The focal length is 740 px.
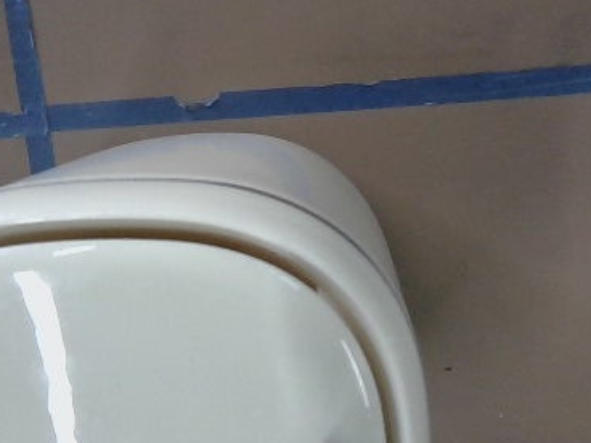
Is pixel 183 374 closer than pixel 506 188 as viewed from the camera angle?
Yes

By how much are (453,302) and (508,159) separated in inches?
2.28

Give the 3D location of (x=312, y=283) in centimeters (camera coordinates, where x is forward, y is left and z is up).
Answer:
(14.2, -0.3, -1.2)

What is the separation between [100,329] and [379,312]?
0.055 m

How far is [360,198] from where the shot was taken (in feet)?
0.874

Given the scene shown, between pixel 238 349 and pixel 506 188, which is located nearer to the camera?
pixel 238 349

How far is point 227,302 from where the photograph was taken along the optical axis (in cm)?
14.1

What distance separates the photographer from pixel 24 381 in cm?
15.0

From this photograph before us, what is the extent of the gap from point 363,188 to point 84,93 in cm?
10.9

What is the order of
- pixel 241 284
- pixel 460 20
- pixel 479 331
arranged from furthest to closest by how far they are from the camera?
1. pixel 479 331
2. pixel 460 20
3. pixel 241 284

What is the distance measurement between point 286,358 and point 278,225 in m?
0.026

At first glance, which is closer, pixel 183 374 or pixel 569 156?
pixel 183 374

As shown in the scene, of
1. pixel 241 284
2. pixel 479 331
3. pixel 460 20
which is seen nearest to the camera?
pixel 241 284

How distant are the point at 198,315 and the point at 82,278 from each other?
2.3 centimetres

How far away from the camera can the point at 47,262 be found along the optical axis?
14.1 cm

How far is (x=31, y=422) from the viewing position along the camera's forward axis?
0.152 meters

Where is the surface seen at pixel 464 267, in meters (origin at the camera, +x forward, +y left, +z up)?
(0.280, -0.064, -0.017)

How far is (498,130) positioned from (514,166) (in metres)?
0.014

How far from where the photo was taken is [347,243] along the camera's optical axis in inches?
5.93

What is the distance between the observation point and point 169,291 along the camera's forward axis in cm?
14.1

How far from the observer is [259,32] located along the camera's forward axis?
0.867ft

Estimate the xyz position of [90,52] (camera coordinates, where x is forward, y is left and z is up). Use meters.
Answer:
(0.270, 0.074, 0.061)

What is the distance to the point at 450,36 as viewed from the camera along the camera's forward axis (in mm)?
260
